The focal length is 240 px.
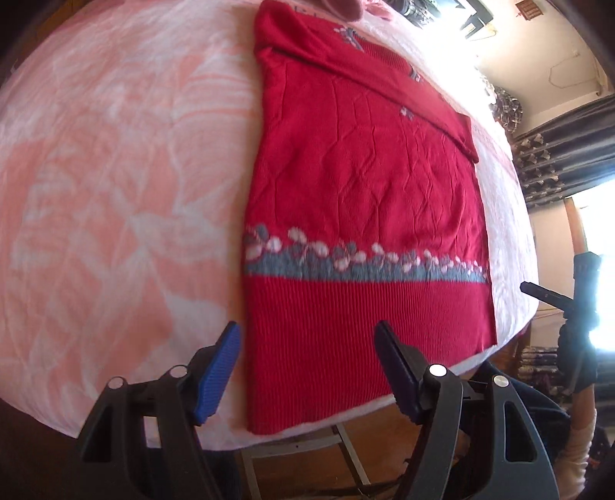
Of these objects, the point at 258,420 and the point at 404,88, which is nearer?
the point at 258,420

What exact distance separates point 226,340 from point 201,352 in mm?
14

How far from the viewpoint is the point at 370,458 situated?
0.714 m

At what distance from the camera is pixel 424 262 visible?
22.9 cm

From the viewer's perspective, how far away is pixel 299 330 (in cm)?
15.5

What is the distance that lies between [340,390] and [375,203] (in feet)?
0.538

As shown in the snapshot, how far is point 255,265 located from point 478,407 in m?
0.142

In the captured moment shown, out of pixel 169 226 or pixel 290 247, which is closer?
pixel 169 226

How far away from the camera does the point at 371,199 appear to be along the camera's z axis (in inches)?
8.06

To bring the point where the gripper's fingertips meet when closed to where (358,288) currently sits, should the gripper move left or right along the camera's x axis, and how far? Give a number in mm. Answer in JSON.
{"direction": "right", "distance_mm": 41}

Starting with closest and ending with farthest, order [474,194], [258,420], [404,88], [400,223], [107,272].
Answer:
[107,272] → [258,420] → [400,223] → [404,88] → [474,194]

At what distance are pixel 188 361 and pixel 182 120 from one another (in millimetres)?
171

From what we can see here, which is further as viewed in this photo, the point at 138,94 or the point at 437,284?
the point at 437,284

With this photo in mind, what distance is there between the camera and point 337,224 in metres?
0.184

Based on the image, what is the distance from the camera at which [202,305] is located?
0.133 m

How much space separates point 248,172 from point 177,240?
0.070 m

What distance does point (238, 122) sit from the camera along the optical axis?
0.160 m

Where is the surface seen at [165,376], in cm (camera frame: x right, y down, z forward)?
(-5.0, 4.0, 6.5)

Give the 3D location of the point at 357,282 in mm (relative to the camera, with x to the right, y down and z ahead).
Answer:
(40, 16, 184)

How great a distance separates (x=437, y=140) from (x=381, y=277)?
27.4 cm

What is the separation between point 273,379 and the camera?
0.140 m

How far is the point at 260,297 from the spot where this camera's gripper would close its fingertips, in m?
0.035

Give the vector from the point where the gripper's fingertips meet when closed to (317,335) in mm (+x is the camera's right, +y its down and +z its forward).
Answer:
(8, 17, 30)

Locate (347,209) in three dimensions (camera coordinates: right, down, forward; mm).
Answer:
(34, -43, 190)

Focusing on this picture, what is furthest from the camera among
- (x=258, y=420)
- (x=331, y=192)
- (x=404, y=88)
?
(x=404, y=88)

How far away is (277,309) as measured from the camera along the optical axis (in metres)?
0.150

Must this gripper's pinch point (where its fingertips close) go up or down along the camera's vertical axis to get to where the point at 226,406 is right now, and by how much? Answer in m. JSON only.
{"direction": "down", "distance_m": 0.059}
